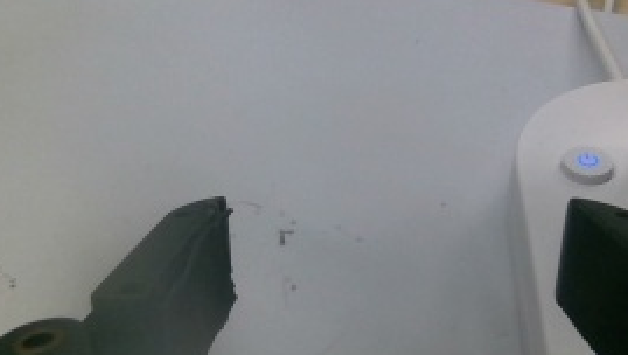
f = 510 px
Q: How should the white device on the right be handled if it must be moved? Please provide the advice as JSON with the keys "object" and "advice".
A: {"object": "white device", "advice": "Grip it by its sides, avoid pressing the button on top, and take care not to pull on any attached cable."}
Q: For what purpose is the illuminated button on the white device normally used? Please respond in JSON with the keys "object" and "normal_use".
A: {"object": "illuminated button", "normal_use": "switching the device on or off"}
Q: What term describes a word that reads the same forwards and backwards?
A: A palindrome.
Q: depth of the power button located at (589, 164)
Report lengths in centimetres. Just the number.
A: 15.3
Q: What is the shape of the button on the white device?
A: Round.
